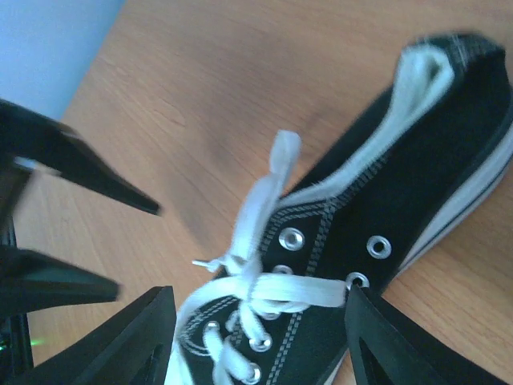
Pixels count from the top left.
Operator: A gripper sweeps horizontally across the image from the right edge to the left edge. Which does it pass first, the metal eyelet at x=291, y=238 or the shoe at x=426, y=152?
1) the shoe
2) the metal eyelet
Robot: 1
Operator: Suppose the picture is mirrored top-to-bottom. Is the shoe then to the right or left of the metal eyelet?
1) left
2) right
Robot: 2
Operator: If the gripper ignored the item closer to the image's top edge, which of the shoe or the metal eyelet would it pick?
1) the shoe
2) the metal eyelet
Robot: 2
